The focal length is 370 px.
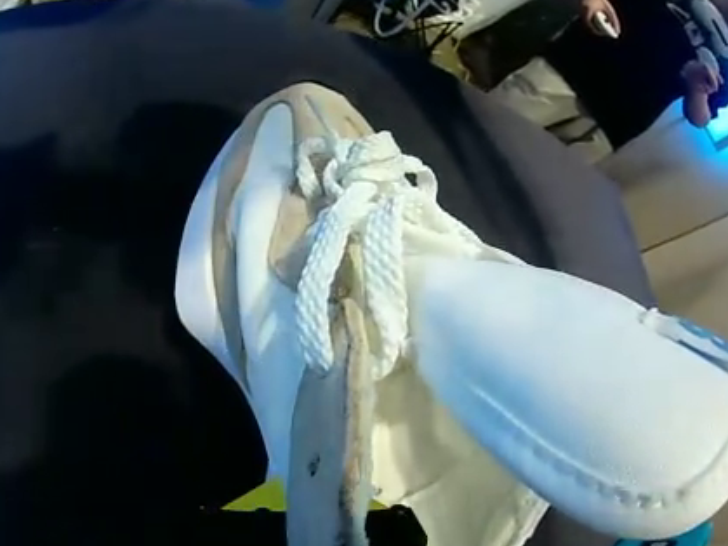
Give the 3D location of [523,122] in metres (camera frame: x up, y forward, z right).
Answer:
(0.245, 0.514, 0.259)

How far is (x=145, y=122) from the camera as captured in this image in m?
0.207

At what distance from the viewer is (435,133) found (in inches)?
13.98

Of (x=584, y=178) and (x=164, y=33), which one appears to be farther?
(x=584, y=178)

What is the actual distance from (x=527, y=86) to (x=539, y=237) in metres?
0.675

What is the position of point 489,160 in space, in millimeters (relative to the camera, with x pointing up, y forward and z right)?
(130, 390, 144)

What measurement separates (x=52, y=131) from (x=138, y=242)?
119 millimetres

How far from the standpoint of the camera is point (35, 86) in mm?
173

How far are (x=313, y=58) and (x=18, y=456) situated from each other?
1.273ft

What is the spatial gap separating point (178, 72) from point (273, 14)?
0.529 ft

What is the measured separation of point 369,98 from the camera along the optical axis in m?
0.326

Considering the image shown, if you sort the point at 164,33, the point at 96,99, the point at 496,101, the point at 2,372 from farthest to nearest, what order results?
the point at 496,101 > the point at 164,33 > the point at 96,99 > the point at 2,372

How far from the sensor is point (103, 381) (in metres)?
0.142

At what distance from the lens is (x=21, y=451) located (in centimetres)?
10.4

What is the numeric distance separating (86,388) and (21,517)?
8.3 cm

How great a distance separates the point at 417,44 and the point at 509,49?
73.7 centimetres

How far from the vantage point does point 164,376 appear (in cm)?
15.9

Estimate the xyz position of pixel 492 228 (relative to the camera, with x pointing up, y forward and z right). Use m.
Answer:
(0.045, 0.338, 0.124)

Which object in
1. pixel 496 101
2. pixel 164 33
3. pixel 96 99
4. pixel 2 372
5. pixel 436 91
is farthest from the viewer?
pixel 496 101

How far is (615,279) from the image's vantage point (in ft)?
1.645

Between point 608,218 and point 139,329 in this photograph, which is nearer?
point 139,329

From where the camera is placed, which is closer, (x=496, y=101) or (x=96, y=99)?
(x=96, y=99)

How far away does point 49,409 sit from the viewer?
0.121m
